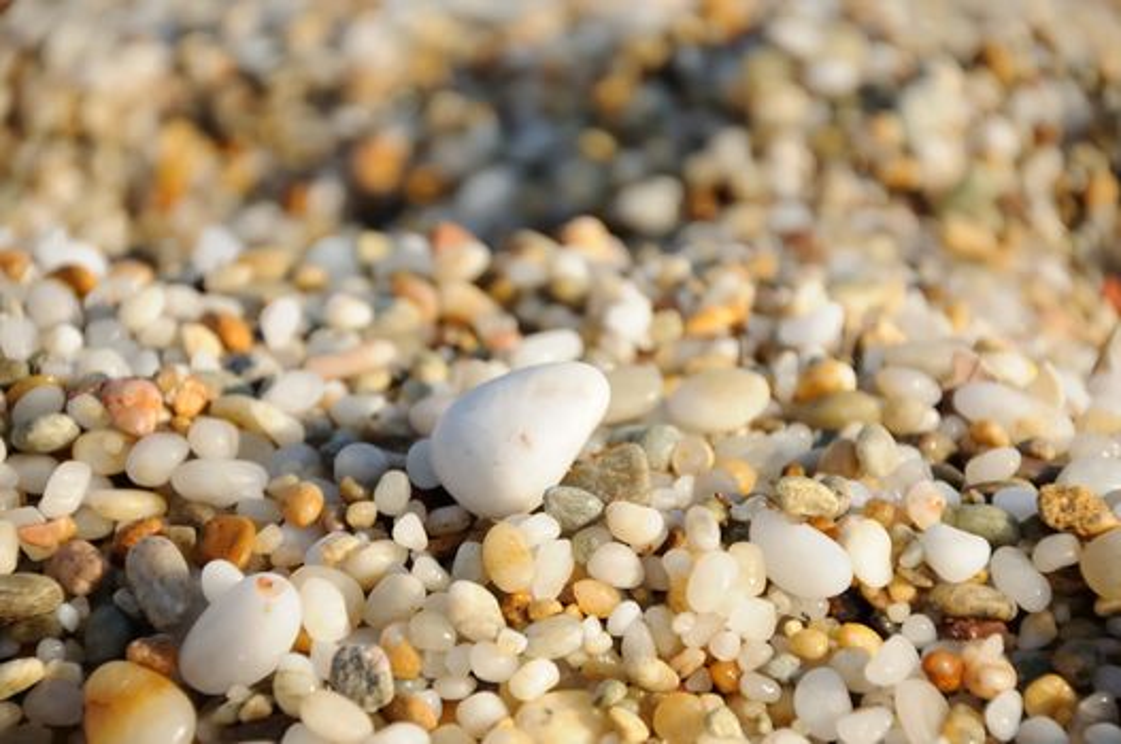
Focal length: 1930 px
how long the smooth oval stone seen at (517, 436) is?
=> 0.8 inches
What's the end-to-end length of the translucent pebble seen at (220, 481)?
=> 0.4 inches
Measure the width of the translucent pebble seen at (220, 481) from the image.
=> 0.2 inches
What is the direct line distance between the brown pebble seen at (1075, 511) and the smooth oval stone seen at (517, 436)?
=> 2.4 inches
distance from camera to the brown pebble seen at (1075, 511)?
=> 8.4 inches
